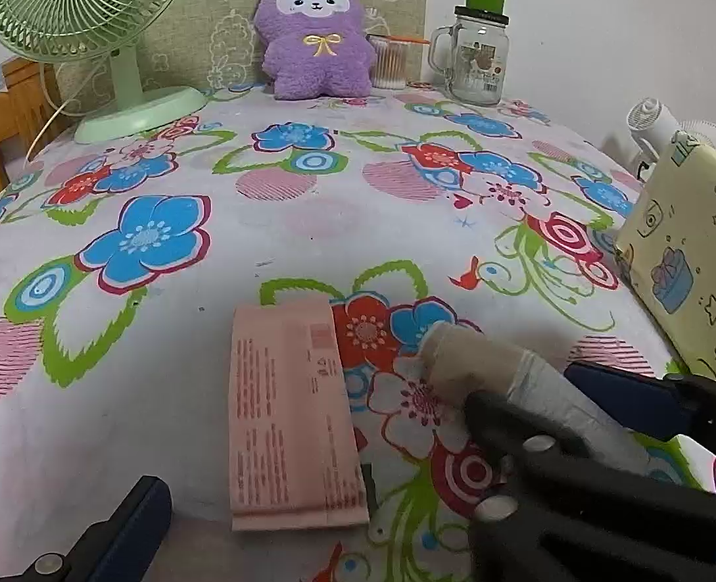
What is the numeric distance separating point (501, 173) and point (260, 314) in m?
0.237

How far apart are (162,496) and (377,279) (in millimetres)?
128

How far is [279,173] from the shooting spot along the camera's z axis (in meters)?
0.269

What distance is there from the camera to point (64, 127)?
0.452 meters

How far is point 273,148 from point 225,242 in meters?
0.140

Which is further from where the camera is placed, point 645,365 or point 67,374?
point 645,365

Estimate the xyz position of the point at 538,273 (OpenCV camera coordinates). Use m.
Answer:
(0.096, -0.013, 0.201)

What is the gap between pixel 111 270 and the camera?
184 millimetres

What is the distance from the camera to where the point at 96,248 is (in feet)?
0.658

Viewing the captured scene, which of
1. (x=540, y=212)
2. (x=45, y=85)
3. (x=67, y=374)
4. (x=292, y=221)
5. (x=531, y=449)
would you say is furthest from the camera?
(x=45, y=85)

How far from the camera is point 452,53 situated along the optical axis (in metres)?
0.467

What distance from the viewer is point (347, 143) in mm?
323

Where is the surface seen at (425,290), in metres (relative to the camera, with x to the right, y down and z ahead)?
(0.030, -0.001, 0.182)

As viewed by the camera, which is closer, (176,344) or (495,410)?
(495,410)

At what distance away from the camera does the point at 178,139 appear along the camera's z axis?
0.341 m

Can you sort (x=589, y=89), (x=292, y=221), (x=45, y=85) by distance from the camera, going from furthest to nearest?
1. (x=589, y=89)
2. (x=45, y=85)
3. (x=292, y=221)

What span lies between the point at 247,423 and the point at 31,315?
0.466ft

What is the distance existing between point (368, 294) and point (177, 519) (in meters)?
0.118

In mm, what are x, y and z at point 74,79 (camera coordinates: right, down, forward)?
(-403, -348, 438)

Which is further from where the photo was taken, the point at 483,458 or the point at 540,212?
the point at 540,212

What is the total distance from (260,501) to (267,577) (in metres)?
0.022

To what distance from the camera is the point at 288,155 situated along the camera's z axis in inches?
11.70

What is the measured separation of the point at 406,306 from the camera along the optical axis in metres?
0.172
